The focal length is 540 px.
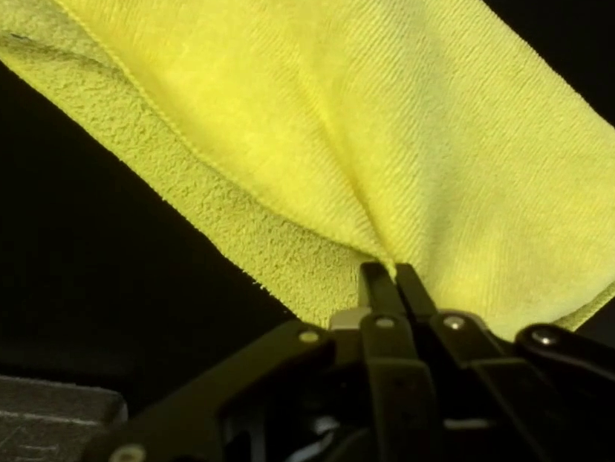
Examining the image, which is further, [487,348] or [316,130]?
[316,130]

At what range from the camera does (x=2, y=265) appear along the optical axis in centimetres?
24.8

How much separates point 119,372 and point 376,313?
17.7 cm

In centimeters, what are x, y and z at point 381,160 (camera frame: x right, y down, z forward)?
(2.3, -2.2, 17.3)

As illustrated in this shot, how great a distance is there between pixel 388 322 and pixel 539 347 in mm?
33

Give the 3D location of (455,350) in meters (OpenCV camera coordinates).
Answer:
(0.032, 0.026, 0.119)

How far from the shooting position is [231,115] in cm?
17.5

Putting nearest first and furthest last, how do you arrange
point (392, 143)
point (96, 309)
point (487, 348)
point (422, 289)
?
point (487, 348)
point (422, 289)
point (392, 143)
point (96, 309)

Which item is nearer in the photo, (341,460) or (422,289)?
(341,460)

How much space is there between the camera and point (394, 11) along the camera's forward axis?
0.173 m

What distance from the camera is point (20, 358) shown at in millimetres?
264

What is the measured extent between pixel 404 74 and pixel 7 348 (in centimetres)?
22.5

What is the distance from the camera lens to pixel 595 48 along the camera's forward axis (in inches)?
8.74

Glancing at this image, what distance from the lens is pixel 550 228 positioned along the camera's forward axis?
191 mm

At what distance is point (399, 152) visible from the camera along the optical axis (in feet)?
0.569

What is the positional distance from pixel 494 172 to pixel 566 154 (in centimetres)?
2.8

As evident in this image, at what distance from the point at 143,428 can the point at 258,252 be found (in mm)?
97

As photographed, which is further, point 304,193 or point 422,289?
point 304,193

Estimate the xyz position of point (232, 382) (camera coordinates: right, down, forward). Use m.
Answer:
(-0.014, 0.029, 0.104)

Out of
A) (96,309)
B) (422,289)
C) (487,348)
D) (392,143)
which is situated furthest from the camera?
(96,309)

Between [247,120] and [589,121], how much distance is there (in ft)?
0.395

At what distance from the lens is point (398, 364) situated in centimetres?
10.5

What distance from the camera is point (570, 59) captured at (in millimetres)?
223
